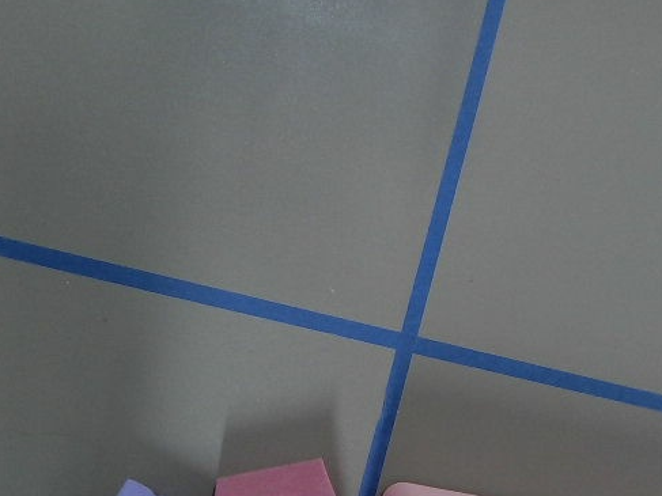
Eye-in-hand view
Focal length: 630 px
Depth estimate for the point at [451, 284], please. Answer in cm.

35.7 cm

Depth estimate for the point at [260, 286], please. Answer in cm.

33.9 cm

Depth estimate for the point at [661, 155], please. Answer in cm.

37.3 cm

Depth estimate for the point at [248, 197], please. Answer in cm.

33.6 cm

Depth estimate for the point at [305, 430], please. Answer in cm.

34.7 cm

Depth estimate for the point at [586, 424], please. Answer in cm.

37.5 cm

